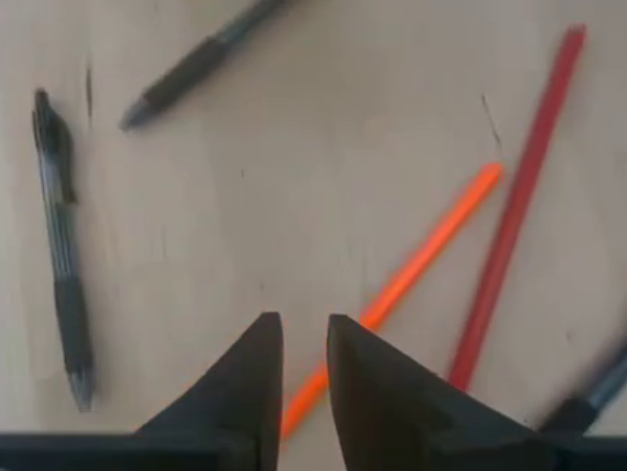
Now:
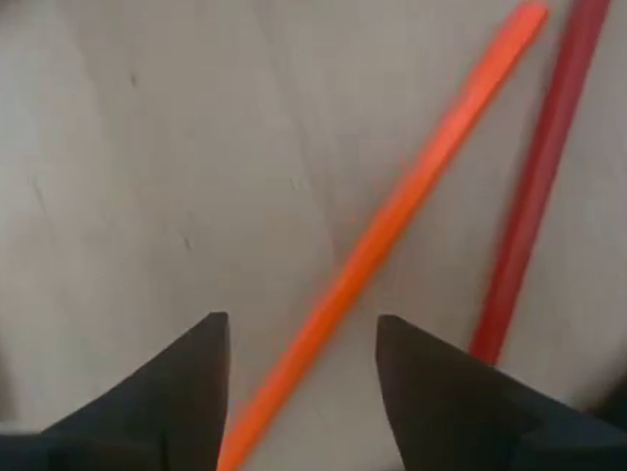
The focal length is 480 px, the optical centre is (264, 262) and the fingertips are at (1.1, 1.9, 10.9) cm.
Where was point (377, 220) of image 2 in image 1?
[391, 286]
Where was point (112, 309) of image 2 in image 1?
[200, 324]
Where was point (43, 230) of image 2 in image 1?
[160, 265]
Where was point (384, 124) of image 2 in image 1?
[399, 229]
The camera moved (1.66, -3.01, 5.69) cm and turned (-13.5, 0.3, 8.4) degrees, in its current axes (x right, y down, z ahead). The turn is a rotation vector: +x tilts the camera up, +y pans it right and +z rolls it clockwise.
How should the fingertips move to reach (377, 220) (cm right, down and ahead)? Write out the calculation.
In image 1: (391, 286)
Lens distortion: small
Without the rotation = (391, 286) rotated by (13.5, -0.3, -8.4) degrees = (385, 153)
Disparity in y = 153 − 220 = -67 px
Pixels from centre = 153 − 262 = -109 px
Depth = (focal length × move down − pixels from centre × move ahead) ÷ disparity = (480 × (-3.01) − (-109) × 5.69) ÷ (-67) = (-1444.8 − (-620.21)) ÷ (-67) = -824.59 ÷ (-67) = 12.3 cm
Right of the camera = (x − centre x) × depth ÷ focal length = (377 − 264) × 12.3 ÷ 480 = 2.9 cm
Down from the camera = (y − centre y) × depth ÷ focal length = (220 − 262) × 12.3 ÷ 480 = -1.1 cm
From the fingertips = (right, down, depth) − fingertips = (2.9, -1.1, 12.3) − (1.1, 1.9, 10.9) = (1.8, -3.0, 1.4) cm
Between the fingers? no
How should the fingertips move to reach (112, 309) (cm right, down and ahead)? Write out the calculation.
In image 1: (200, 324)
Lens distortion: small
Without the rotation = (200, 324) rotated by (13.5, -0.3, -8.4) degrees = (199, 220)
Disparity in y = 220 − 309 = -89 px
Pixels from centre = 220 − 262 = -42 px
Depth = (focal length × move down − pixels from centre × move ahead) ÷ disparity = (480 × (-3.01) − (-42) × 5.69) ÷ (-89) = (-1444.8 − (-238.98)) ÷ (-89) = -1205.82 ÷ (-89) = 13.5 cm
Right of the camera = (x − centre x) × depth ÷ focal length = (112 − 264) × 13.5 ÷ 480 = -4.3 cm
Down from the camera = (y − centre y) × depth ÷ focal length = (309 − 262) × 13.5 ÷ 480 = 1.3 cm
From the fingertips = (right, down, depth) − fingertips = (-4.3, 1.3, 13.5) − (1.1, 1.9, 10.9) = (-5.4, -0.6, 2.6) cm
Between the fingers? no
